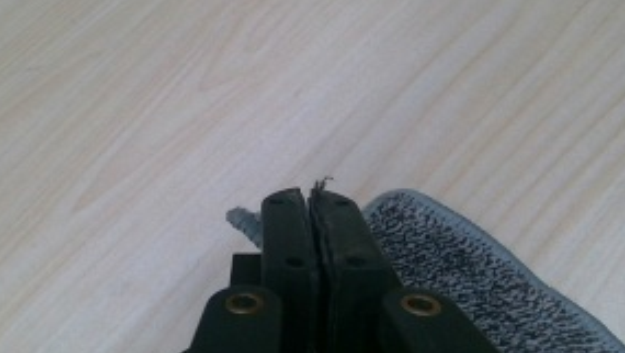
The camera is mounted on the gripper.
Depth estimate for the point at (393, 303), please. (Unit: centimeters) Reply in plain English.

The point at (393, 303) has a depth from the camera of 7.6 cm.

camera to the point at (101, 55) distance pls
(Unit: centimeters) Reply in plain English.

The point at (101, 55) lies at roughly 21.5 cm from the camera.

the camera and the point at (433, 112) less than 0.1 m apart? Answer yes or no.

no

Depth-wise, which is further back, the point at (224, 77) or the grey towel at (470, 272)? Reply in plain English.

Comparing the point at (224, 77) with the grey towel at (470, 272), the object at greater depth is the point at (224, 77).

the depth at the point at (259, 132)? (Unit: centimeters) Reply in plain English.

From where the picture was taken, the point at (259, 132) is about 19.5 cm away.

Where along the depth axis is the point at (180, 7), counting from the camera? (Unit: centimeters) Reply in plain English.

The point at (180, 7) is at a depth of 22.1 cm.

